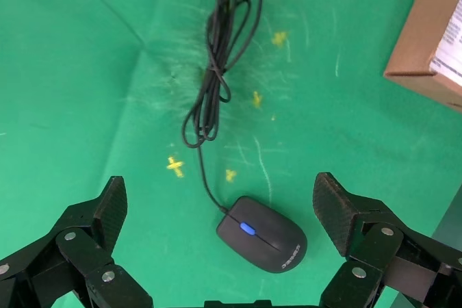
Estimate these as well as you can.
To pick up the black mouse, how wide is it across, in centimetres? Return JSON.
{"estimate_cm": 5.8}
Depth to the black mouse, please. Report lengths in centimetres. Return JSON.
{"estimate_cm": 30.1}
